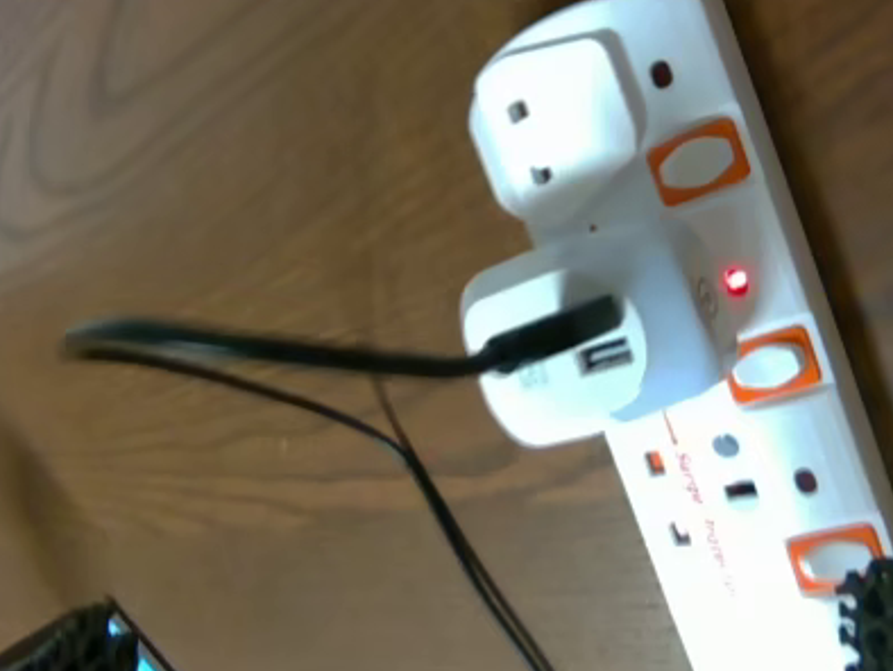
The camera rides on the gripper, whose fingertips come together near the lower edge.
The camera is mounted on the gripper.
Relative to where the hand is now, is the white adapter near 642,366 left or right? right
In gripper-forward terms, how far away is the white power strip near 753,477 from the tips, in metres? 0.096 m
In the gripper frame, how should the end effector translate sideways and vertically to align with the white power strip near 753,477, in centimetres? right by 7.9 cm, down by 3.6 cm
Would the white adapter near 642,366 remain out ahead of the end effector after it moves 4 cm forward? yep
